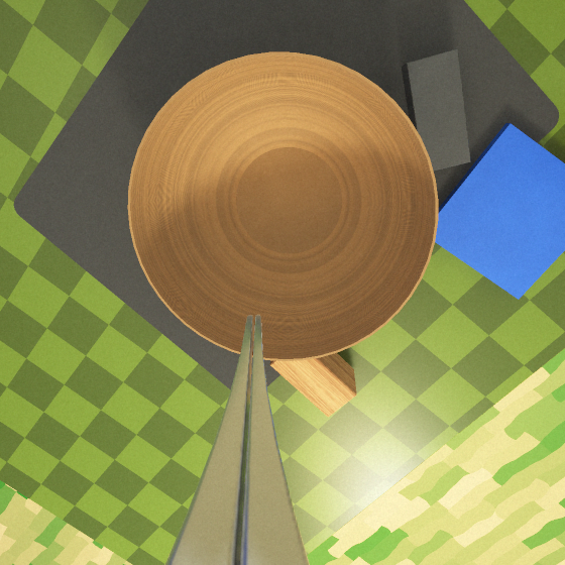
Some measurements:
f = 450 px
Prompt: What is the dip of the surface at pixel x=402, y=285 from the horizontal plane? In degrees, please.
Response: 82°

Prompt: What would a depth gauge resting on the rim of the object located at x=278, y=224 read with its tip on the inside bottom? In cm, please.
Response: 9.2 centimetres

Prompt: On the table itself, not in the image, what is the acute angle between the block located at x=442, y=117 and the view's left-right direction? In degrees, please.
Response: 76°

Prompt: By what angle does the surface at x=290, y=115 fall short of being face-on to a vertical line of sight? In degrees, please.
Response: 41°

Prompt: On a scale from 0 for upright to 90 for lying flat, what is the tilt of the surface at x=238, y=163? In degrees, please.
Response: 57°

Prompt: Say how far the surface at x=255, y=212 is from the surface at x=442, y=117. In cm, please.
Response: 17.1 centimetres

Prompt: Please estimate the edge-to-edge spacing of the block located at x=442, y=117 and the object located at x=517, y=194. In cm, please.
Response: 1.1 centimetres

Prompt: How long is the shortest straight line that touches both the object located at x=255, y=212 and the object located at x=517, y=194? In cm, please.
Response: 4.2 centimetres

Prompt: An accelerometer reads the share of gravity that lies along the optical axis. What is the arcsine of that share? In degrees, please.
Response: 70°

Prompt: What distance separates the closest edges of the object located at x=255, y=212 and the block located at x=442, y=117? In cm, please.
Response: 2.6 centimetres

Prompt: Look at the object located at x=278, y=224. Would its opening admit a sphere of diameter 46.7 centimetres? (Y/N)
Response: N

